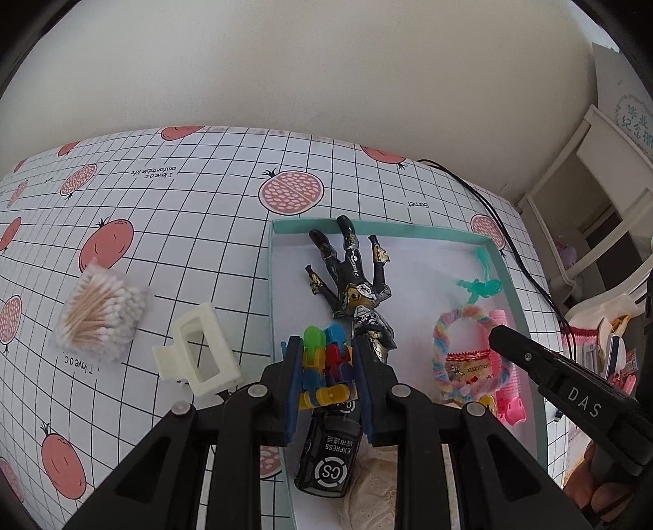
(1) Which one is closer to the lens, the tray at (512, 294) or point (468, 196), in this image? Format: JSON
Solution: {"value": "tray at (512, 294)"}
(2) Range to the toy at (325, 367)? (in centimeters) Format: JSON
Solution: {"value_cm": 12.1}
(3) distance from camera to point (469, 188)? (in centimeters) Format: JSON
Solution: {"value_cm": 31.8}
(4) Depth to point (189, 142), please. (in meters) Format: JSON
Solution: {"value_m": 0.258}
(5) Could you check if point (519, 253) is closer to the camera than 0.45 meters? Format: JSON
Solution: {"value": true}
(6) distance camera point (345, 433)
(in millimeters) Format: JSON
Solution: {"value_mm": 122}
